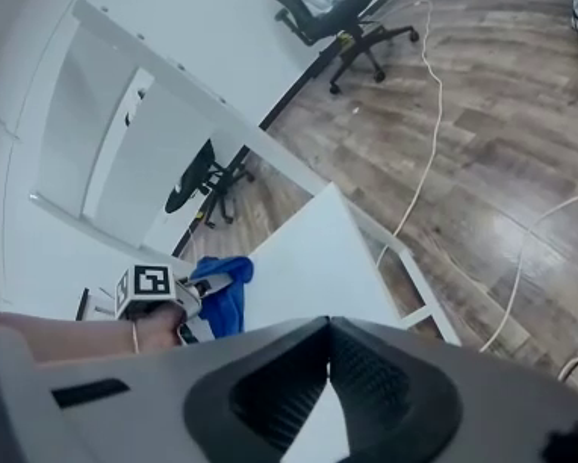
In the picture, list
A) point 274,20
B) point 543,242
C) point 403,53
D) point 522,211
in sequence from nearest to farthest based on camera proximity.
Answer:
point 543,242 → point 522,211 → point 403,53 → point 274,20

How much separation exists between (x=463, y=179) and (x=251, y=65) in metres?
2.007

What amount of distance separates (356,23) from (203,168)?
1473 mm

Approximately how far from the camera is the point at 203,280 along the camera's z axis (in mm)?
394

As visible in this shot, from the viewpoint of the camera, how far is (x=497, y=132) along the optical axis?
505 millimetres

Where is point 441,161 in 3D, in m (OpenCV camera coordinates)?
(0.516, -0.236, 0.645)

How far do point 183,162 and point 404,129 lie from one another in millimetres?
877

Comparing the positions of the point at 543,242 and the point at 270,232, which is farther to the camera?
the point at 270,232

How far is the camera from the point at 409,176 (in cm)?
73.2

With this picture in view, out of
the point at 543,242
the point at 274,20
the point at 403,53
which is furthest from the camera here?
the point at 274,20

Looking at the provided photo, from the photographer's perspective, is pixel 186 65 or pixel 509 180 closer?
pixel 509 180

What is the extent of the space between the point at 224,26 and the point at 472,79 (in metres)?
1.948

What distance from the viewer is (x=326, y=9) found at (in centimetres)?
103.0

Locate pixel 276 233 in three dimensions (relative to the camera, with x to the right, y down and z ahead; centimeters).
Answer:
(-2.4, 0.4, 42.9)

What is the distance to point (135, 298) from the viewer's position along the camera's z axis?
29.6 cm

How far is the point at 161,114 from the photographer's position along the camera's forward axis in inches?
10.26

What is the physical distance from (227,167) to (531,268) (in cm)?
239.4

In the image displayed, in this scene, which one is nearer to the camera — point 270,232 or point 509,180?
point 509,180

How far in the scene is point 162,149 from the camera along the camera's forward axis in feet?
0.968

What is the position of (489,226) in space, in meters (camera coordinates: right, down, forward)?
(0.535, 0.000, 0.473)

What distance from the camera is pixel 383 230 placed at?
0.508 metres

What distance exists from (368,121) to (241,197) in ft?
3.902

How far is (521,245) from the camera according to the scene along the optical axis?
39.5 centimetres
